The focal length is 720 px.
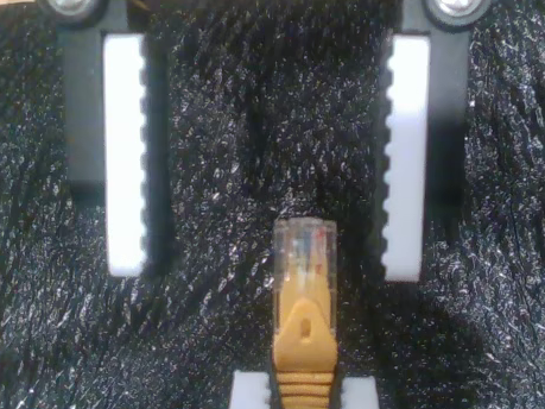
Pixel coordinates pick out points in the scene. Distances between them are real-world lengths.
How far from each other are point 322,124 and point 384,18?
6.7 centimetres

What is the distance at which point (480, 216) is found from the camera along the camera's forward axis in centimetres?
36.9

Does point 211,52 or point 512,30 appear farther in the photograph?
point 211,52

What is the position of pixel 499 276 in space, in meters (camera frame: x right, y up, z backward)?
(0.115, -0.036, -0.361)

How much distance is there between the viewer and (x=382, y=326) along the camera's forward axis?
0.369 metres

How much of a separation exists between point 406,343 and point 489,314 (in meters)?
0.044

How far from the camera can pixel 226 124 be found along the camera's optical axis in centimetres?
40.5

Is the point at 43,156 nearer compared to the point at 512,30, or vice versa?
the point at 512,30

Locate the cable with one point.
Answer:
[303,345]

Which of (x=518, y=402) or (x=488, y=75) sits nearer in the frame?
(x=518, y=402)

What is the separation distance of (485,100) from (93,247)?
228mm

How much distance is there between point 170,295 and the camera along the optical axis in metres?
0.397

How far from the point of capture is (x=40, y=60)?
0.436 metres

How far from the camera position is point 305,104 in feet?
1.303

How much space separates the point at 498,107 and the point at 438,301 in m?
0.106

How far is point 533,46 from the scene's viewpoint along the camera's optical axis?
377mm

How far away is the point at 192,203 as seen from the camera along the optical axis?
1.319 feet

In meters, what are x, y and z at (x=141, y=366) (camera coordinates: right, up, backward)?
(-0.070, -0.088, -0.393)

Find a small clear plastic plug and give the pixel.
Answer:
(305, 250)
